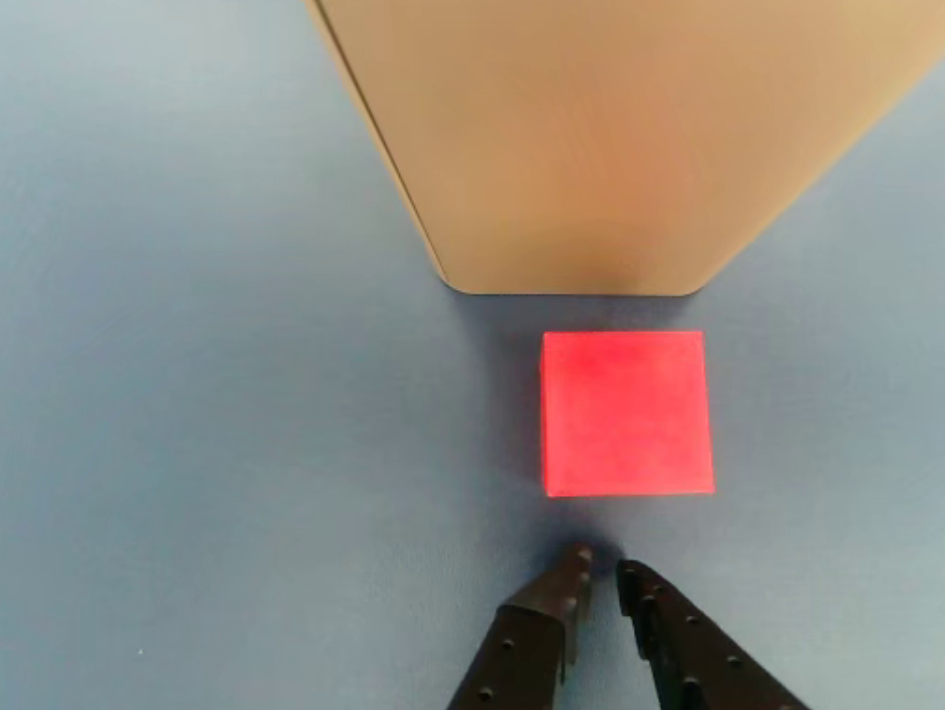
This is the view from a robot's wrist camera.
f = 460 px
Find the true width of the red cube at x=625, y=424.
About 36 millimetres.
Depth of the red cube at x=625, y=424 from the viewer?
Looks like 100 millimetres.
